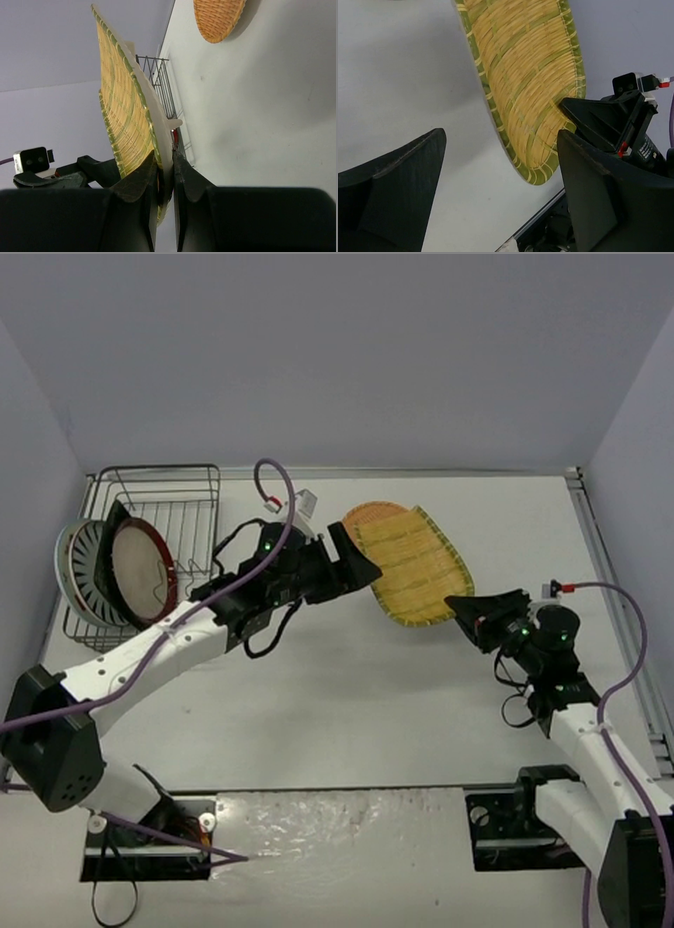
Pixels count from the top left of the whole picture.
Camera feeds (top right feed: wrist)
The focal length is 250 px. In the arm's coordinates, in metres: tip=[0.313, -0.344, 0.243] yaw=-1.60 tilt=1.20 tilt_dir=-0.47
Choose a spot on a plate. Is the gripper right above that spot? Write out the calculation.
Plate: at (519, 58)
Going straight down, the gripper lands at: (376, 134)
Gap right in the picture ≈ 0.057 m
Gap up in the picture ≈ 0.069 m
Picture right, in the arm's axes = (cos(yaw), sin(yaw)) = (cos(-1.60), sin(-1.60)) = (-0.029, -1.000)
Picture up, in the arm's axes = (-sin(yaw), cos(yaw)) = (1.000, -0.029)
Move = gap right × picture right + gap up × picture up = 0.057 × (-0.029, -1.000) + 0.069 × (1.000, -0.029) = (0.067, -0.059) m
Goal = tip + move = (0.313, -0.344) + (0.067, -0.059) = (0.380, -0.403) m
Length of the move = √(0.067² + (-0.059)²) = 0.089 m
Lined up (within 0.02 m)? 0.089 ≥ 0.02, so no
